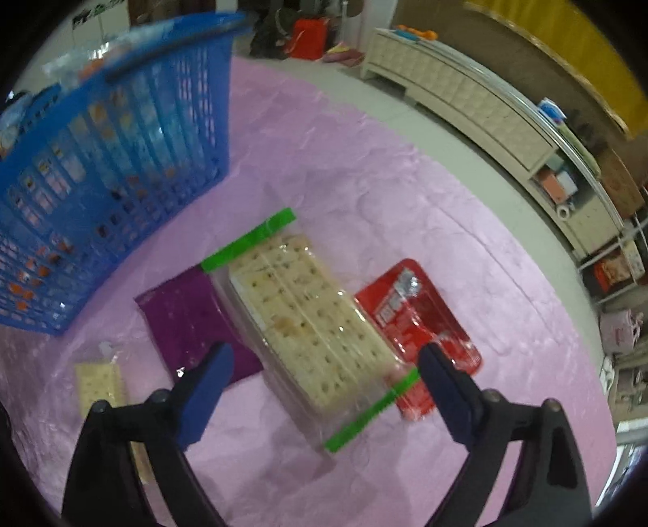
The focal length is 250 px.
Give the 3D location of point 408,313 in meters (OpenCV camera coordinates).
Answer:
(0.051, 0.023, 0.146)

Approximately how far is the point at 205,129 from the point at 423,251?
0.172 metres

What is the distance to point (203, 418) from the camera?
72 millimetres

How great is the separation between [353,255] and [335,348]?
66 millimetres

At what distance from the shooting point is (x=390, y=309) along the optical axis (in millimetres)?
147

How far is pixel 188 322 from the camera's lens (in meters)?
0.126

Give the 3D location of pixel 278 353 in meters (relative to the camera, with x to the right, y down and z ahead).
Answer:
(-0.025, 0.041, 0.123)

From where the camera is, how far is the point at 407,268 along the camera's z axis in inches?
6.22

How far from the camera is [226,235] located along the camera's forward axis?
0.157 metres

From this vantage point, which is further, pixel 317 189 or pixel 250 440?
pixel 317 189

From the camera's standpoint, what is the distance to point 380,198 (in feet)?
0.618

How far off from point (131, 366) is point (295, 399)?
0.107m

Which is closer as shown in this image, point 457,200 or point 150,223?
point 150,223

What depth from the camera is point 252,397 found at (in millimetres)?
122

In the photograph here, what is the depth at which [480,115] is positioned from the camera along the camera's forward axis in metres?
0.846

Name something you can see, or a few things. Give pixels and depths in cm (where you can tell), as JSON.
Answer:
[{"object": "purple packet", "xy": [182, 320], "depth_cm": 12.6}, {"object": "basket", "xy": [101, 162]}, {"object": "small cracker packet", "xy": [99, 383]}, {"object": "pink cloth", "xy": [365, 170], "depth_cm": 19.9}, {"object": "red packet", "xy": [417, 316], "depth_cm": 14.4}]

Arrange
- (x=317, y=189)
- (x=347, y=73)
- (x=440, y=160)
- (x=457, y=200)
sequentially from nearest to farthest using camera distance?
(x=317, y=189) → (x=457, y=200) → (x=440, y=160) → (x=347, y=73)

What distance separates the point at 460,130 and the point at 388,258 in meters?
1.352
